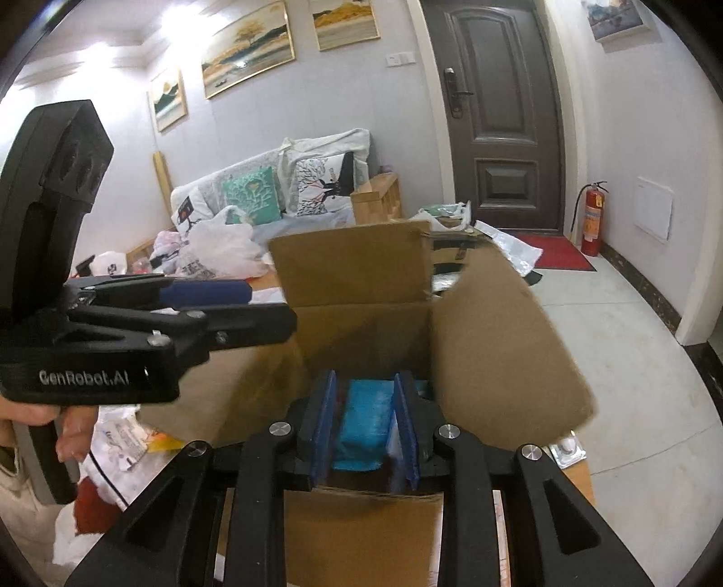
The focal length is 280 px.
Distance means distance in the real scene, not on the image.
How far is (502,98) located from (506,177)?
2.019ft

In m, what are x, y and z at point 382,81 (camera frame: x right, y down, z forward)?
(0.140, -1.402, 1.303)

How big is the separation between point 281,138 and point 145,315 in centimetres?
198.6

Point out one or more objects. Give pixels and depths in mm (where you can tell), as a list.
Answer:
- fire extinguisher (592,217)
- blue packet (364,425): 209 mm
- box (362,271): 222 mm

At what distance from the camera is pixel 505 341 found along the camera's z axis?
125 mm

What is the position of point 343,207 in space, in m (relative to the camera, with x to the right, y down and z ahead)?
(-0.100, -0.581, 1.550)

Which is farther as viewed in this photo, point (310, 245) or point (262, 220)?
point (262, 220)

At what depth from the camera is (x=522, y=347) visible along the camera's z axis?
0.368 feet

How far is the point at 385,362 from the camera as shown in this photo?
27.2 cm

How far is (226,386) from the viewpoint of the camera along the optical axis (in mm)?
181

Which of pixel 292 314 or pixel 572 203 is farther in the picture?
pixel 572 203

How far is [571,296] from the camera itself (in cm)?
114.0

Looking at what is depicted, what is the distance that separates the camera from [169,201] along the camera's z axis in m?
1.97

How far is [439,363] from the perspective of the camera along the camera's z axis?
0.589 feet

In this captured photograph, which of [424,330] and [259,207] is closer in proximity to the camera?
[424,330]

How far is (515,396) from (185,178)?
265.7 cm

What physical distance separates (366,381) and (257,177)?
1.76 m

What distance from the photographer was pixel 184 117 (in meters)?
1.56
